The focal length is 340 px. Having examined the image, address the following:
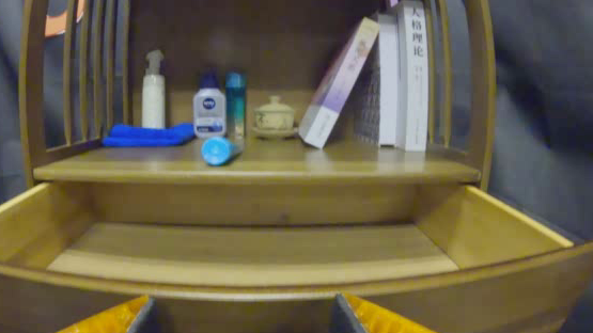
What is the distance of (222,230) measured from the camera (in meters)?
0.46

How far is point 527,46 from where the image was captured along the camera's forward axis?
0.74m

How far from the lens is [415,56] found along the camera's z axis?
478 mm

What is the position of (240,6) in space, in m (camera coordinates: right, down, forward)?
(-0.102, -0.371, 0.619)

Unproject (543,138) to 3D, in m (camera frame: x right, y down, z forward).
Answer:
(0.732, -0.093, 0.806)

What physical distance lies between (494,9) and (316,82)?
0.67 meters

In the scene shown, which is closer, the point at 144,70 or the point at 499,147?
the point at 144,70

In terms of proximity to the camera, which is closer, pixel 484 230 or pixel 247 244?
pixel 484 230

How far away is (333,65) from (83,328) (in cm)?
57.8

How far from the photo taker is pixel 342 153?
48.0 cm

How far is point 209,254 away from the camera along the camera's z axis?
39.2 cm

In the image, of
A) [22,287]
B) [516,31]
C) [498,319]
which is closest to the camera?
[22,287]

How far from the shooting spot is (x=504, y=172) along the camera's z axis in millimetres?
889

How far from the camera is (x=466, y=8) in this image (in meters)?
0.35

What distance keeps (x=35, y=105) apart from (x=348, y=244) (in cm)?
44.1

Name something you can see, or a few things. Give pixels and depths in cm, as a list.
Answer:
- small lidded pot (274, 117): 59.7 cm
- countertop (392, 168): 38.0 cm
- white pump bottle (153, 90): 59.7 cm
- folded blue cloth (146, 136): 52.2 cm
- blue tube (219, 151): 36.1 cm
- small white bottle (209, 108): 62.0 cm

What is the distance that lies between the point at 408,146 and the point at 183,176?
340 mm

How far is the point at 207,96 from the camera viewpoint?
0.61m
